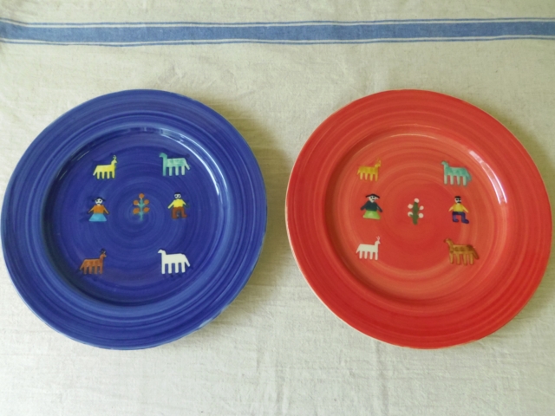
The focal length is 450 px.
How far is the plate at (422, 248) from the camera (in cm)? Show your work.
Edge pixels: (286, 217), (551, 217)
Actual size: about 27.1 cm
Apparent size = 551 - 286 = 265 px
Distance from the camera = focal length * actual size / apparent size = 450 * 27.1 / 265 = 46.0 cm
